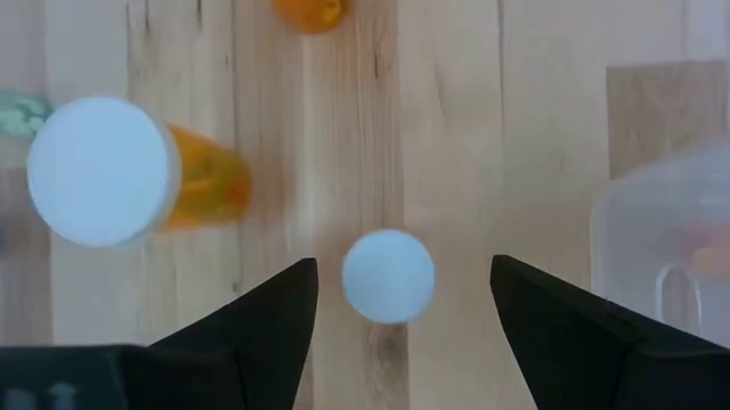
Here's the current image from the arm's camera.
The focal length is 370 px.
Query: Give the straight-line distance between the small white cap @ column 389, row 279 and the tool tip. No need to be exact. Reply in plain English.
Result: The fingertips are 8 mm from the small white cap @ column 389, row 279.
